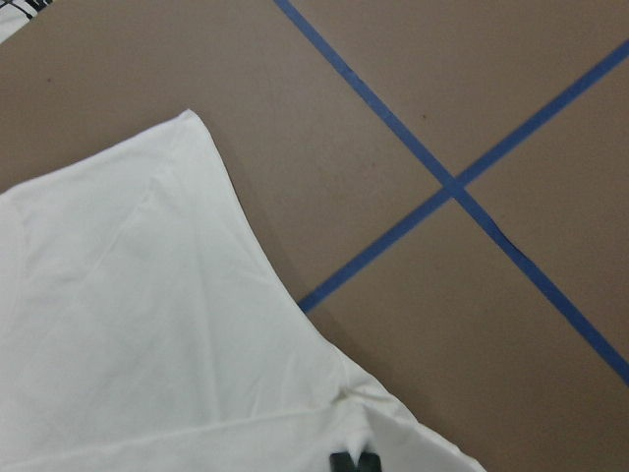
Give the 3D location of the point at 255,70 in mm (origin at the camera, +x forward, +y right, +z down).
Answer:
(393, -52, -142)

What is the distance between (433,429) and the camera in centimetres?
29.4

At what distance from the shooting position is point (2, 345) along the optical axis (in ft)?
1.205

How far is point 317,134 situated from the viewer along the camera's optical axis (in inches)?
14.40

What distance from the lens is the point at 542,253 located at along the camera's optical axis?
0.311m

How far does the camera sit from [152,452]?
0.320 meters

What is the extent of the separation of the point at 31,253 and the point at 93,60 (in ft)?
0.619

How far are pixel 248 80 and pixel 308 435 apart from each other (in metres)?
0.286

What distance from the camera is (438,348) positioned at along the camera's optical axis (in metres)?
0.307

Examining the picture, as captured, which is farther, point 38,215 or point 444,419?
point 38,215

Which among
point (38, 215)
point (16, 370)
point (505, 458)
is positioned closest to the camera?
point (505, 458)

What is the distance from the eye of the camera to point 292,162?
0.363 metres

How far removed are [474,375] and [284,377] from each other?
127 millimetres

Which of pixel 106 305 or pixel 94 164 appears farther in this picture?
pixel 94 164

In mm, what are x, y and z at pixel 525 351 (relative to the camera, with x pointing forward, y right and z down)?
(297, 137, 76)

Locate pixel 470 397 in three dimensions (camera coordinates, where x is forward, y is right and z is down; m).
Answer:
(0.295, 0.100, 0.106)

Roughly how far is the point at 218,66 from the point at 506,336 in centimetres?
31.9

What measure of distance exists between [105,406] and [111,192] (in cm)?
17.2

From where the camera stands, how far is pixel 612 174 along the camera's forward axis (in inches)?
12.45

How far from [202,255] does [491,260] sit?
8.38 inches

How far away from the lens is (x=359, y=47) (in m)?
0.380

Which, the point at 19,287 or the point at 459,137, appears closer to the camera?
the point at 459,137

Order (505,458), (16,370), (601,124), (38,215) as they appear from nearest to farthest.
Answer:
(505,458) < (601,124) < (16,370) < (38,215)
